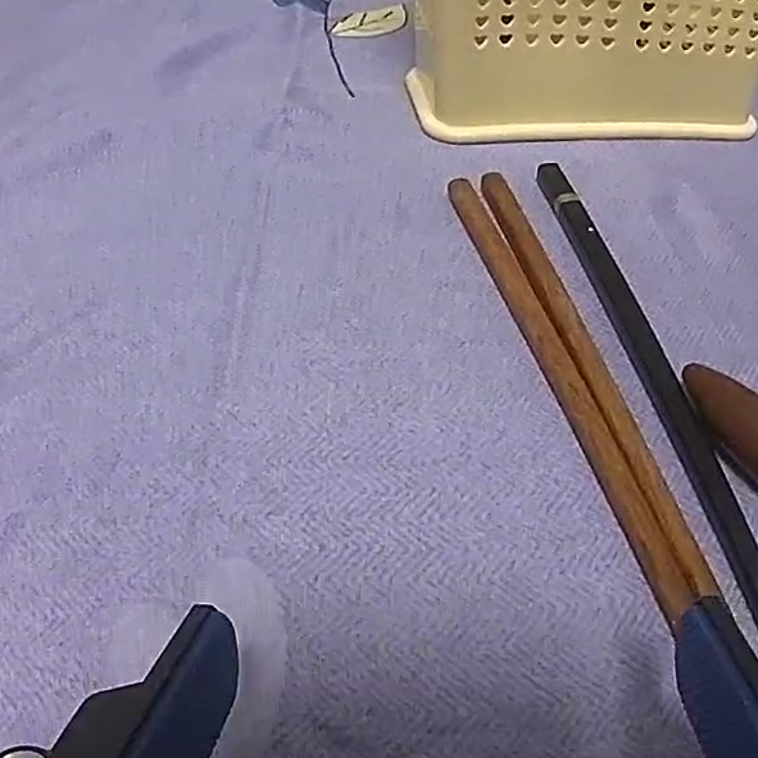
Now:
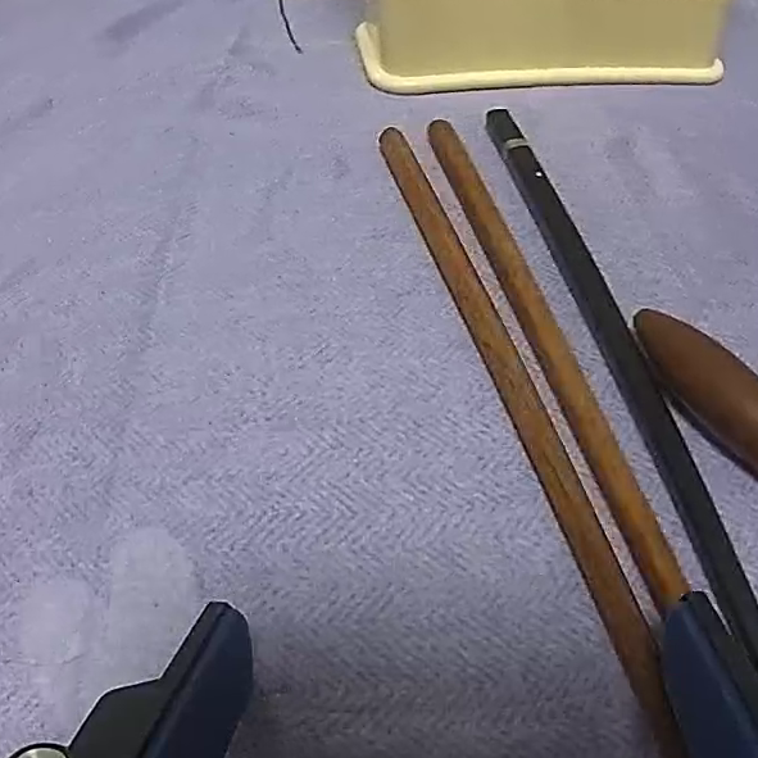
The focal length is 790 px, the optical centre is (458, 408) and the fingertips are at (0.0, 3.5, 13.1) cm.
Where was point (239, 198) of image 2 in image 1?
[306, 243]
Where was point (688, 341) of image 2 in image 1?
[731, 394]
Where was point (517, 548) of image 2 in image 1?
[581, 583]
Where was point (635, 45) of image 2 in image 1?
[675, 101]
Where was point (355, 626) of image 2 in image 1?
[435, 654]
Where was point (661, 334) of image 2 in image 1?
[707, 387]
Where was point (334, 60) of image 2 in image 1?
[387, 107]
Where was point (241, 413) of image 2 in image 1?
[319, 452]
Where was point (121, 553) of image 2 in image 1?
[208, 583]
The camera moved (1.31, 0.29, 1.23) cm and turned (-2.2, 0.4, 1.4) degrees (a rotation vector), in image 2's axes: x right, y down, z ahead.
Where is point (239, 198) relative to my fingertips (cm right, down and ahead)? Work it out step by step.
In image 1: (306, 243)
Lens distortion: too large to triangulate
Depth ≈ 20.4 cm
Right of the camera ≈ -6.0 cm
Down from the camera ≈ -5.7 cm
Offset = (right, down, depth) − fingertips = (-6.0, -5.7, 20.4) − (0.0, 3.5, 13.1) = (-6.0, -9.2, 7.3) cm
Would closing now pinch that exact spot? no
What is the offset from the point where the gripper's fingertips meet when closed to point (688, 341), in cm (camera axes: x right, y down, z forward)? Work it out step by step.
In image 1: (731, 394)
Lens distortion: too large to triangulate
Depth ≈ 15.9 cm
Right of the camera ≈ 4.8 cm
Down from the camera ≈ -1.4 cm
Offset = (right, down, depth) − fingertips = (4.8, -1.4, 15.9) − (0.0, 3.5, 13.1) = (4.8, -4.9, 2.8) cm
Would closing now pinch that exact spot? no
